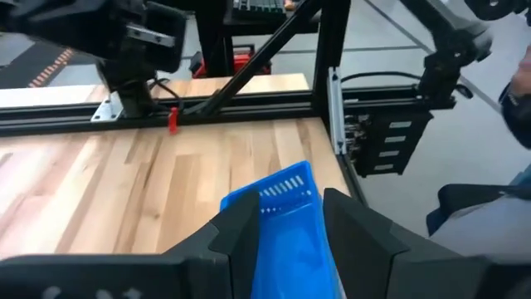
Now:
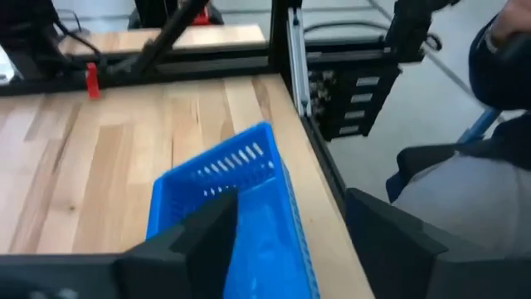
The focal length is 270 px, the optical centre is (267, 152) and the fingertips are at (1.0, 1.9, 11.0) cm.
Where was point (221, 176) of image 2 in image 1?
[271, 199]
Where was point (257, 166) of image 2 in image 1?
[298, 193]
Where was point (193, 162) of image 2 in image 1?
[249, 187]
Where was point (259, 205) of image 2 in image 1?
[298, 224]
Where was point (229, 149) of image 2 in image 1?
[277, 179]
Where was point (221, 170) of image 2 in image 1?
[271, 195]
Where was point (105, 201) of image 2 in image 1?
[180, 212]
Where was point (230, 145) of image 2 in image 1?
[278, 176]
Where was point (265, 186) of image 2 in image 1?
[303, 209]
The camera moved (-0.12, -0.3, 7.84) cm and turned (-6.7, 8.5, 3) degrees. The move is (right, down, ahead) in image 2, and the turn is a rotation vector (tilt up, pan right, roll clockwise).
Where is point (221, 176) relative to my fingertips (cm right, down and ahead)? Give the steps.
Match in image 1: (271, 199)
Lens distortion: small, but the parallax is too slight for a reliable depth
Depth: about 24.9 cm
Right of the camera = (x - centre x) * depth / focal length = (221 - 267) * 24.9 / 270 = -4.2 cm
Down from the camera = (y - centre y) * depth / focal length = (176 - 152) * 24.9 / 270 = 2.2 cm
From the fingertips = (right, down, depth) - fingertips = (-4.2, 2.2, 24.9) - (1.0, 1.9, 11.0) = (-5.2, 0.3, 13.9) cm
Is that point where the fingertips would close? no
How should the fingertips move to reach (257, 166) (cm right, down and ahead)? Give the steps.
Match in image 1: (298, 193)
Lens distortion: small
Without the rotation = (298, 193) rotated by (6.7, -8.5, -3) degrees = (259, 160)
Shift in y = 160 - 166 = -6 px, too small to triangulate
Depth: about 23.9 cm
Right of the camera = (x - centre x) * depth / focal length = (257 - 267) * 23.9 / 270 = -0.9 cm
Down from the camera = (y - centre y) * depth / focal length = (166 - 152) * 23.9 / 270 = 1.2 cm
From the fingertips = (right, down, depth) - fingertips = (-0.9, 1.2, 23.9) - (1.0, 1.9, 11.0) = (-1.9, -0.7, 12.9) cm
Is that point where the fingertips would close? no
